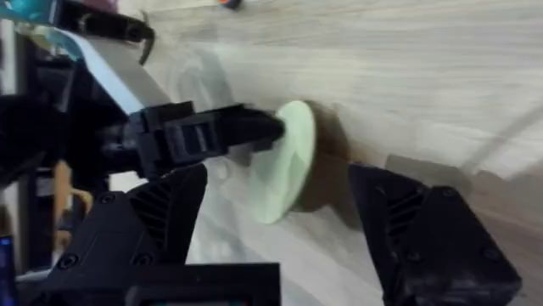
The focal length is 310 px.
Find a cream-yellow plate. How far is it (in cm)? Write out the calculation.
Location: (280, 169)
Endpoints: (255, 216), (310, 108)
Size in pixels = sqrt((310 - 255)^2 + (216 - 108)^2) = 121 px
Actual size: about 11.2 cm
Distance = focal length * actual size / size in pixels = 310 * 11.2 / 121 = 28.7 cm
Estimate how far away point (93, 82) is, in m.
0.323
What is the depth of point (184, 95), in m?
0.457
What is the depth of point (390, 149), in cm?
23.4
